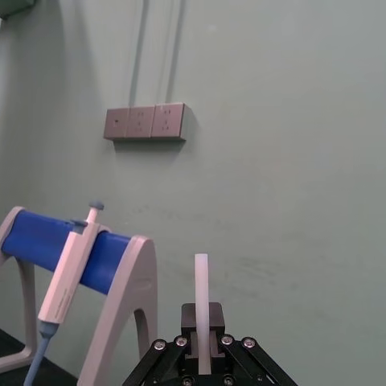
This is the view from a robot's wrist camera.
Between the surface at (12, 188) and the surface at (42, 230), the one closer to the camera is the surface at (42, 230).
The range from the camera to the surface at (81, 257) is 36 cm.
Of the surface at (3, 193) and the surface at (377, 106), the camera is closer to the surface at (377, 106).
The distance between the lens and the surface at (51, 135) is 108 cm.
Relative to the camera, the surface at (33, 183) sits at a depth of 110 cm.
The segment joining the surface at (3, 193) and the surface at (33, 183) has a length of 19 cm.
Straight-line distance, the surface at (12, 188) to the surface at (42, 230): 85 cm.
